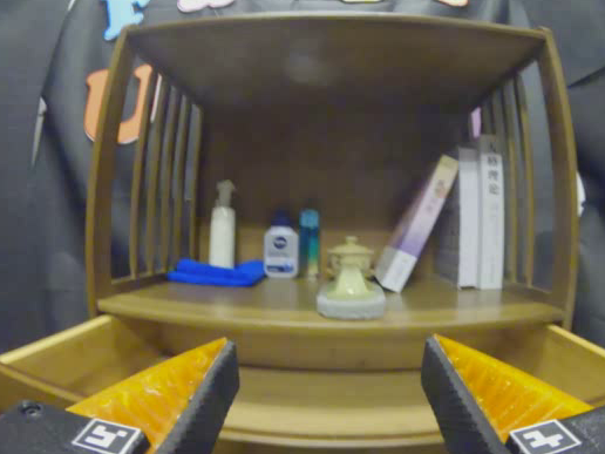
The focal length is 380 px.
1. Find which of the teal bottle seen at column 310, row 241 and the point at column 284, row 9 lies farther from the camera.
The point at column 284, row 9.
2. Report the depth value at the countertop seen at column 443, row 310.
41.3 centimeters.
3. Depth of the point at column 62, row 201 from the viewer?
108.2 centimeters.
